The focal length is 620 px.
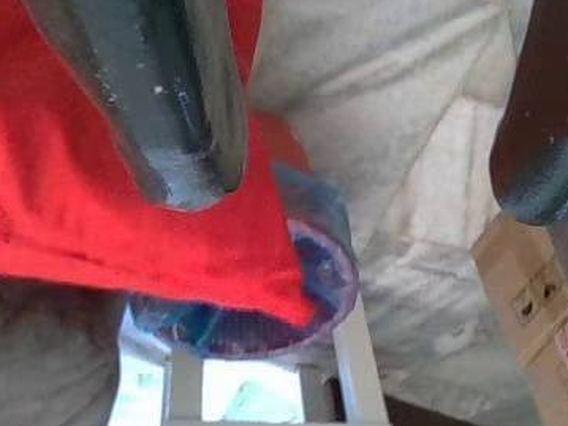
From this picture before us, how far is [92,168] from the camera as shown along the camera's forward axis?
36.7cm

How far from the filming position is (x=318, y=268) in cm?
79.8

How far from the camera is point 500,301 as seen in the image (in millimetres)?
1034

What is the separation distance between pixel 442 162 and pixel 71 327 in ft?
2.438

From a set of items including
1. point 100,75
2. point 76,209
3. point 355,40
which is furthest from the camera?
point 355,40

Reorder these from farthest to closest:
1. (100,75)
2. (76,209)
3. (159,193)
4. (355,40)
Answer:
(355,40) → (76,209) → (159,193) → (100,75)

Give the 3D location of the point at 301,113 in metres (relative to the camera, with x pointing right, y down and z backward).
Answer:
(0.026, -0.148, -0.925)

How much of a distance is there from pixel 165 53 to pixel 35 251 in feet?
1.085

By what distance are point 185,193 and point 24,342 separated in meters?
0.317

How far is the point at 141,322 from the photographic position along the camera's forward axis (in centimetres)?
78.5

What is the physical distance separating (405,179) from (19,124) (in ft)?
2.484

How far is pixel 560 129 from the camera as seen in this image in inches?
2.99

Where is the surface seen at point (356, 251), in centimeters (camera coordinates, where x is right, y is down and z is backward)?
(13.3, 6.9, -113.3)

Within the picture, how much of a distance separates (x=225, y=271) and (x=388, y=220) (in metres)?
0.717

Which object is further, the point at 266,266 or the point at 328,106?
the point at 328,106

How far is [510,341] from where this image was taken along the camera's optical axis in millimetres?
1000

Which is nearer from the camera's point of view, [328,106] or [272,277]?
[272,277]

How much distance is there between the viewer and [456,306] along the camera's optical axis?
1.262 m

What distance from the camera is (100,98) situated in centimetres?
6.8

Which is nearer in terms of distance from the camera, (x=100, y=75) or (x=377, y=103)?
(x=100, y=75)

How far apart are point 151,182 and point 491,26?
85.2 centimetres

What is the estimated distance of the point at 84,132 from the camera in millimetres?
373

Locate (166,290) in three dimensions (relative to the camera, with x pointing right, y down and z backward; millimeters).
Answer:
(-74, 49, -404)
